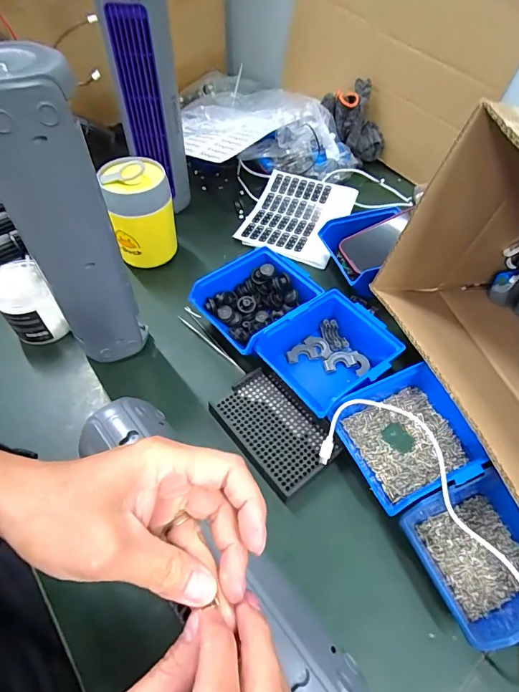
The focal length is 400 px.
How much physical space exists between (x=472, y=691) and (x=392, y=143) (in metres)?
0.85

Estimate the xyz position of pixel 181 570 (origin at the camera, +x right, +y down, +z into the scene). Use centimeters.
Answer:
(-4.3, 12.3, 21.8)

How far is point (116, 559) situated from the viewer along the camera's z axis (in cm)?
19.7

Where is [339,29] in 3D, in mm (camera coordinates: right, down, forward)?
(167, -662, 833)

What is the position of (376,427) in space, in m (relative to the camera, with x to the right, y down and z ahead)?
(0.131, 0.091, 0.443)

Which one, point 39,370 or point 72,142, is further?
point 39,370

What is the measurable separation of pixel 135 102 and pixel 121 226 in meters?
0.21

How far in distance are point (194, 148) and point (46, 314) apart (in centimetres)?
38.1

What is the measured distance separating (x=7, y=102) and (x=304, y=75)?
0.89 metres

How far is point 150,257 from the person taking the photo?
59.5 centimetres

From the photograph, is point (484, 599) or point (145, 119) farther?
point (145, 119)

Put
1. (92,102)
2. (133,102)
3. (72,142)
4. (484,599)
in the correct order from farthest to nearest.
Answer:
(92,102) → (133,102) → (484,599) → (72,142)

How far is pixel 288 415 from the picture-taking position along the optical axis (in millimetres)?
456

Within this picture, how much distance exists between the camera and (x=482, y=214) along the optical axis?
454 millimetres

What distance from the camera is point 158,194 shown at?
529mm

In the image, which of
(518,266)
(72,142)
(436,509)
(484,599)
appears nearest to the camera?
(72,142)

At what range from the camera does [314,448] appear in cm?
43.0

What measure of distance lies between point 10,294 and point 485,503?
22.51 inches

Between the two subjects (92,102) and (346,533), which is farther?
(92,102)

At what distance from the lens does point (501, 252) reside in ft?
1.70

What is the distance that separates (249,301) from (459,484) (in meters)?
0.32

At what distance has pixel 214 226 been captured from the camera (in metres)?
0.69

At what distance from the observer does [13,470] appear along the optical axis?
22.7 cm
